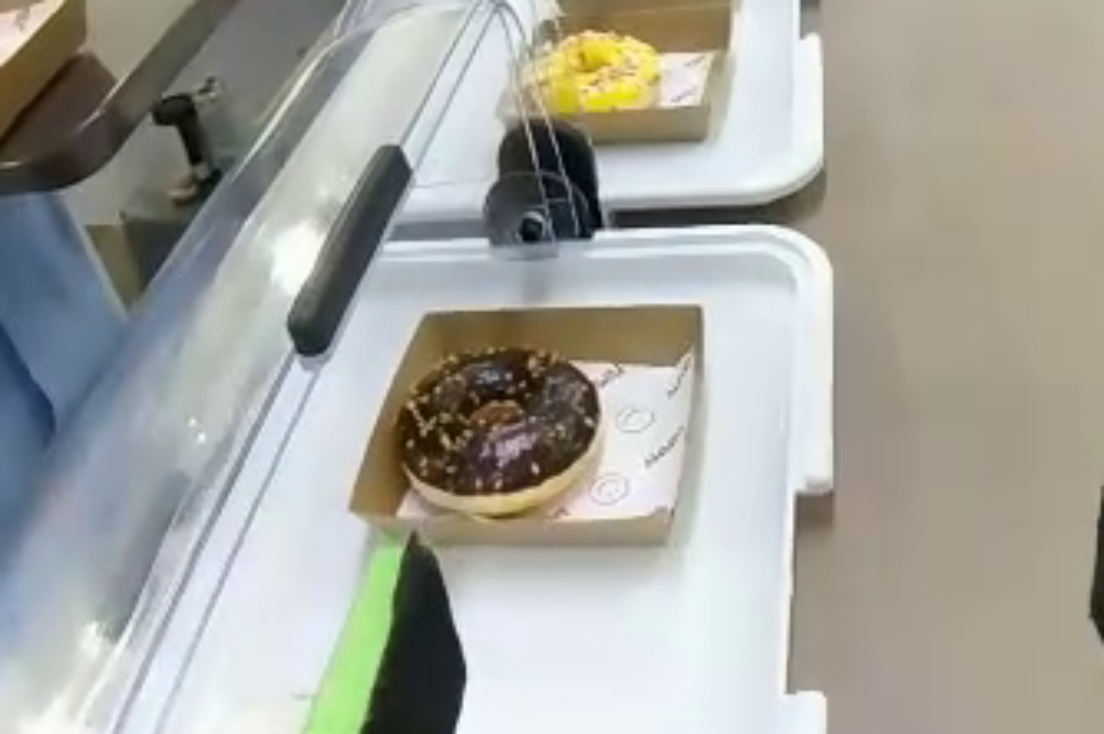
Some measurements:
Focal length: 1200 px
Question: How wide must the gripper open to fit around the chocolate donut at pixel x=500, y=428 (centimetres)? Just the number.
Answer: 9.0

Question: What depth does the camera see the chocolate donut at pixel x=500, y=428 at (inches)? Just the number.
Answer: 20.4

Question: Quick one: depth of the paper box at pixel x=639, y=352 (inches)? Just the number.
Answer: 22.6

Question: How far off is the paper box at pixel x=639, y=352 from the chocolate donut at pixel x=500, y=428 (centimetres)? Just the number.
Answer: 8.6

